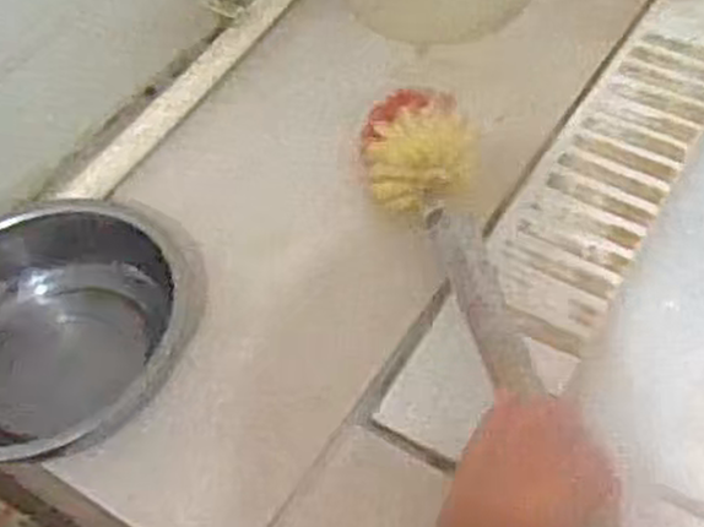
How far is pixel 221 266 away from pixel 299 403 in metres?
0.13

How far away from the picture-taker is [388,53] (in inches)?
32.66

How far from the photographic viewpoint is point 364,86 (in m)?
0.81

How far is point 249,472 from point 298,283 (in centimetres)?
15.0

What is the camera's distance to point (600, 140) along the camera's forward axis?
740 millimetres

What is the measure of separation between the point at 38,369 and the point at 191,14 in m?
0.31

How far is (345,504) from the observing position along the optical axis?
1.997 ft

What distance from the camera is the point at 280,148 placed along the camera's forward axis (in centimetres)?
78.5

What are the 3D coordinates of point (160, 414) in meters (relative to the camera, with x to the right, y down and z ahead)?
(-0.121, 0.095, 0.649)

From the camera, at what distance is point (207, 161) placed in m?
0.77

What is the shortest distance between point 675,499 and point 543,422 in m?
0.12

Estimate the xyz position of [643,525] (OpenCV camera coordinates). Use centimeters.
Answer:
(17.3, 15.4, 56.0)

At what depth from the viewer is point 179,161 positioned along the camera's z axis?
2.522ft

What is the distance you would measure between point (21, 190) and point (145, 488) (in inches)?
10.37

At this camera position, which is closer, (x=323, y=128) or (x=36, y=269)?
(x=36, y=269)

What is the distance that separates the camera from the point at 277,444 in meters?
0.63

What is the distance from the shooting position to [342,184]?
2.516 feet

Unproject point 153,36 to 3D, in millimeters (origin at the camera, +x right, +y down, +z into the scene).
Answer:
(-162, -190, 791)

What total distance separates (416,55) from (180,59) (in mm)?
203
